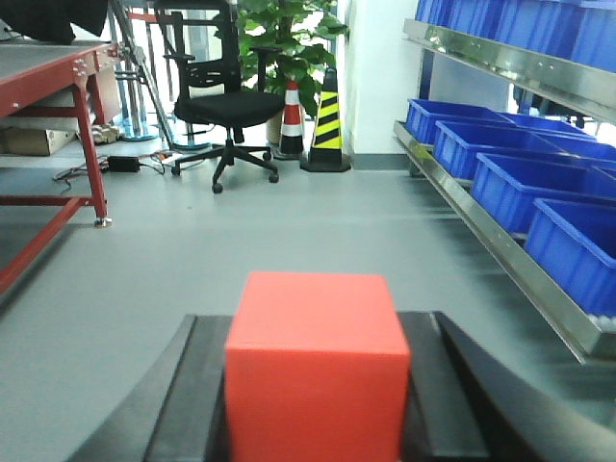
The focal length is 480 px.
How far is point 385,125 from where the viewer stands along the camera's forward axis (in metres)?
2.94

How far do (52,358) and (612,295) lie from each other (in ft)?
5.23

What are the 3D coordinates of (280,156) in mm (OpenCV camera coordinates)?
(-190, -388, 3235)

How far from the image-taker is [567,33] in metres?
1.36

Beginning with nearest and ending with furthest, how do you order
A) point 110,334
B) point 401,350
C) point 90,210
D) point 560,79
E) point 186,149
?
point 401,350
point 560,79
point 110,334
point 90,210
point 186,149

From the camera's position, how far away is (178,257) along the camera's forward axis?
205.8cm

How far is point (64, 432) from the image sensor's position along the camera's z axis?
4.099 feet

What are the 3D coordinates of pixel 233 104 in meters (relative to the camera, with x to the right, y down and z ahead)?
(-0.422, -0.612, 2.671)

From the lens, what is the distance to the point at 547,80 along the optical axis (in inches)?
51.46

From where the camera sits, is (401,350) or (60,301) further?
(60,301)

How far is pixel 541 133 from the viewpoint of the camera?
226.1cm

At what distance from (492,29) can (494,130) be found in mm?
569

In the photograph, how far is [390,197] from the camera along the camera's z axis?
2.64 m

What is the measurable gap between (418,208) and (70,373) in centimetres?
176.1

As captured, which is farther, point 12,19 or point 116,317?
point 12,19

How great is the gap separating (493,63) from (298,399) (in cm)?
172.7

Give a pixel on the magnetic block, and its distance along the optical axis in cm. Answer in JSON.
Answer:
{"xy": [315, 371], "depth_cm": 8.3}

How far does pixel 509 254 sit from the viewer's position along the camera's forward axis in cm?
148.7
